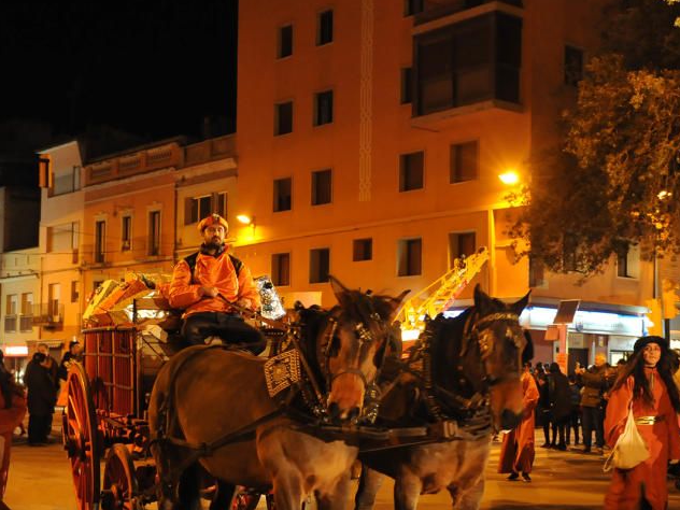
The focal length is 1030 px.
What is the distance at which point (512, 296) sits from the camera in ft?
99.9

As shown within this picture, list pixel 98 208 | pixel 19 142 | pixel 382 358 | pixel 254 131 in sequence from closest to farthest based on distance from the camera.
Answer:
pixel 382 358, pixel 254 131, pixel 98 208, pixel 19 142

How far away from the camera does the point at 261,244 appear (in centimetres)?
3876

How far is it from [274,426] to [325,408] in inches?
18.7

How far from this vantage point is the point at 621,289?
32.8 meters

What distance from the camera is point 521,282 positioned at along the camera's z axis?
30.3 metres

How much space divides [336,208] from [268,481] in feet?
94.9

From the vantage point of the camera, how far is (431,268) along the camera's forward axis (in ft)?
106

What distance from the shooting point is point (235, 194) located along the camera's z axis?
39804 millimetres

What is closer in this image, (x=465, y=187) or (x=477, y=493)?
(x=477, y=493)

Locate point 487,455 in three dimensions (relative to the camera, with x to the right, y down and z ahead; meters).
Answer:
(1.03, 1.40, 7.13)

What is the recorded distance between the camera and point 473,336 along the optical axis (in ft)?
22.1

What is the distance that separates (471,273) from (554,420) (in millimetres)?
4358

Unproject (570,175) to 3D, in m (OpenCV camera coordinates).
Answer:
(5.77, -1.98, 25.72)

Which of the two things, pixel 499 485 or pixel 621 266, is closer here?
pixel 499 485

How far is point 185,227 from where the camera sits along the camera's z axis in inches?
1630

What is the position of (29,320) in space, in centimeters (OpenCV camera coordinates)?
(-1516, 320, 5098)

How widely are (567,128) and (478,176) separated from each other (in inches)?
129

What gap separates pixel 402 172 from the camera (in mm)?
33698

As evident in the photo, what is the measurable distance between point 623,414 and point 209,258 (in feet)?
13.3

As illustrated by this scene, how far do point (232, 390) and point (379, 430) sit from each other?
1359 millimetres

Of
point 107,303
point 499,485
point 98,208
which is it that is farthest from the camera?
point 98,208

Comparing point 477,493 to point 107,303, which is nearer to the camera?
point 477,493
